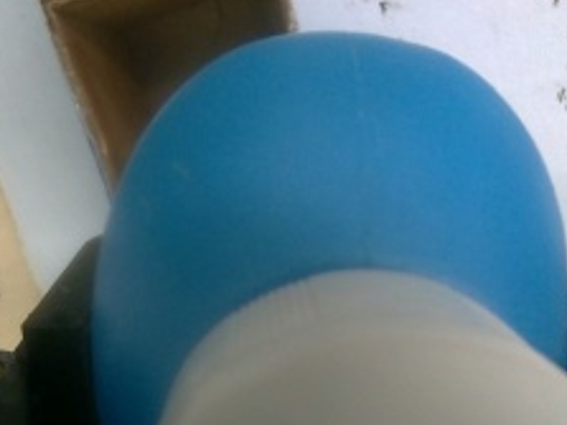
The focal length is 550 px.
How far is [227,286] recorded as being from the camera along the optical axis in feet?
0.255

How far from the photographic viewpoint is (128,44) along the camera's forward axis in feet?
1.254

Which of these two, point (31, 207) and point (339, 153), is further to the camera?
point (31, 207)

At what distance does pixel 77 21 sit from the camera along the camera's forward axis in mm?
257

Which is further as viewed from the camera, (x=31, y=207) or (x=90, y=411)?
(x=31, y=207)

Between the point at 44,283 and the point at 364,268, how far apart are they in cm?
41.3

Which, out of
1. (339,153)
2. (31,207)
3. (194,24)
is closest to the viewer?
(339,153)

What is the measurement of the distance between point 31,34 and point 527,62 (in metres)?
0.355

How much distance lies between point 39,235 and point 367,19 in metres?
0.294

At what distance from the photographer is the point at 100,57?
11.34 inches

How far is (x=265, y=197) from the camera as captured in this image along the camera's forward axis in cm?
8.0

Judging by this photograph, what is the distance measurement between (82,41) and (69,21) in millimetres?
17

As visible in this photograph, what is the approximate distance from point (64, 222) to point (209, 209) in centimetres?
37.7

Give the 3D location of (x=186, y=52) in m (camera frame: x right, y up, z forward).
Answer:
(-0.068, 0.111, 0.388)

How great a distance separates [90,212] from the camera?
0.421 m

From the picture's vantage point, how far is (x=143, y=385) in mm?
81

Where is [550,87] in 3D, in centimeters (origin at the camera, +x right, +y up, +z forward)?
(19.0, 8.8, 41.6)

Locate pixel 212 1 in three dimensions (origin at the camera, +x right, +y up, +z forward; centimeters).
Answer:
(-4.9, 14.3, 38.2)

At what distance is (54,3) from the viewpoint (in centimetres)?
22.4

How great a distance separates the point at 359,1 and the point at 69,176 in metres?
0.246

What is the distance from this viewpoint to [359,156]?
83 mm

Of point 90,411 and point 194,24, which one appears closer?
point 90,411

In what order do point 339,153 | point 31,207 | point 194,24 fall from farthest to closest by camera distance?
point 31,207
point 194,24
point 339,153
